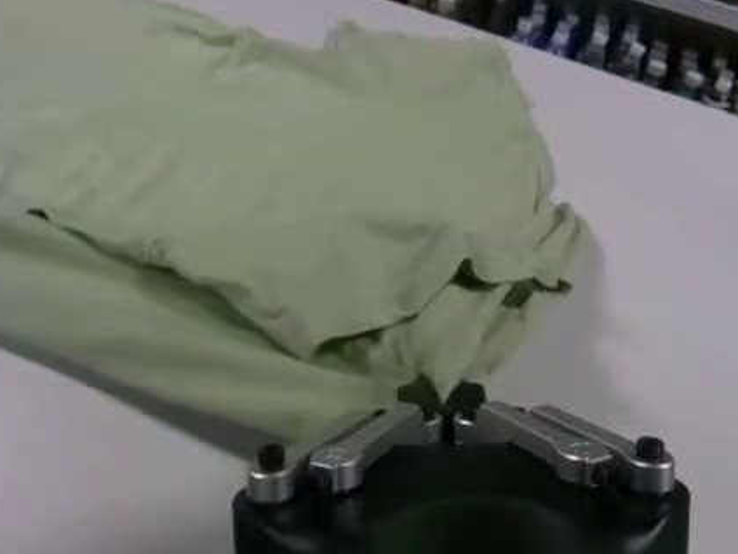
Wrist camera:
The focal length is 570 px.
Question: Is it more than 40 inches from the camera to the spot at pixel 477,91?
Answer: nope

Question: hey which is further back, the spot at pixel 225,53 or the spot at pixel 639,276
Answer: the spot at pixel 225,53

Question: How much distance separates the camera from the spot at pixel 376,183 (inches)?
Answer: 14.3 inches

Question: Camera distance of the spot at pixel 251,98 (inches)?
Answer: 16.4 inches

